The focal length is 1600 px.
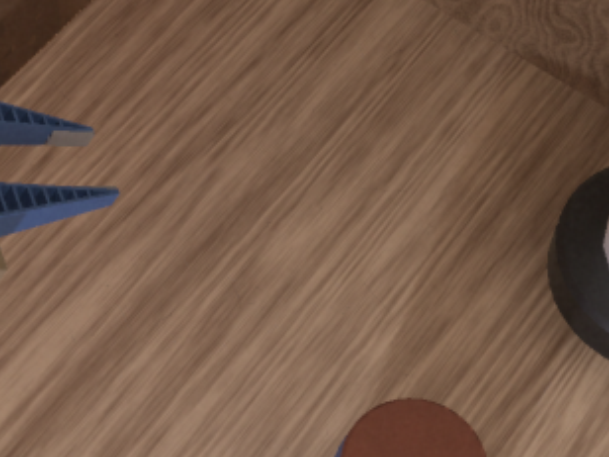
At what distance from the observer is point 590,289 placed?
908 millimetres

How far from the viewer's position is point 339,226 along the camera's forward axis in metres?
0.96

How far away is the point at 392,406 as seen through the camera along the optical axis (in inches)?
29.50

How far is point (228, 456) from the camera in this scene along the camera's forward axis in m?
0.88

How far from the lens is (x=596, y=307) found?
90.3 cm
